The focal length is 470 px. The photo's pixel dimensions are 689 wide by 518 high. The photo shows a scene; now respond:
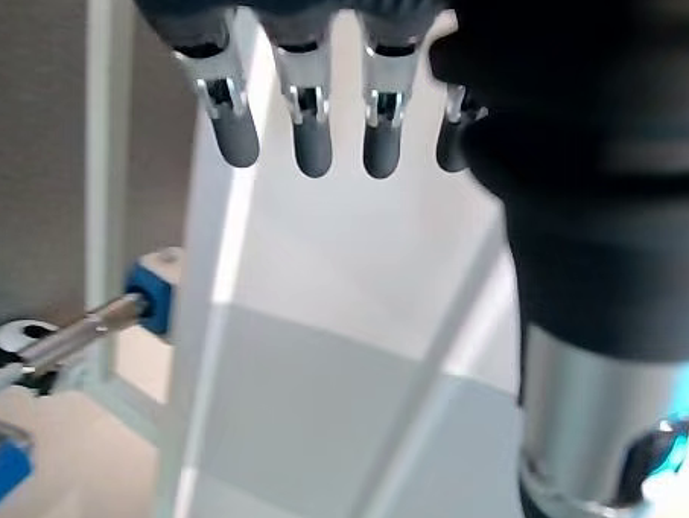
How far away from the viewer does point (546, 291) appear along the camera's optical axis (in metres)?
0.063

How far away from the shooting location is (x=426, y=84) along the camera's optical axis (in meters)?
0.172

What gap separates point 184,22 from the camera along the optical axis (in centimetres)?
9.2

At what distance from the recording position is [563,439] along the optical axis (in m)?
0.072

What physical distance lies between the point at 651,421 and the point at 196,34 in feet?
0.343

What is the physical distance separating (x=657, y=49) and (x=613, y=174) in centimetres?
1.1

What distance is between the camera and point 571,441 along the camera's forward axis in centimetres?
7.1

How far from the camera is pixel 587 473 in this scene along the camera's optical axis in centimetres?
7.3

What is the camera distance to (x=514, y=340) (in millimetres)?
168

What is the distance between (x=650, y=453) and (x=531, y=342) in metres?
0.025

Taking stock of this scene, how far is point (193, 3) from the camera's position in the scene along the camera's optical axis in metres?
0.084

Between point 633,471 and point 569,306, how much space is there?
0.033 meters

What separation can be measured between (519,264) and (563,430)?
0.029 metres

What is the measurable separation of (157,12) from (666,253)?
86 millimetres

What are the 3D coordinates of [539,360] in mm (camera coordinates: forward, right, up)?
(70, 30, -15)

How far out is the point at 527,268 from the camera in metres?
0.064

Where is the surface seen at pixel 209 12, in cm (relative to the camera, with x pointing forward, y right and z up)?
(8.7, -2.2, 4.0)

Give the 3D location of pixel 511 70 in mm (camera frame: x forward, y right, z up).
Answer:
(55, 18, 20)
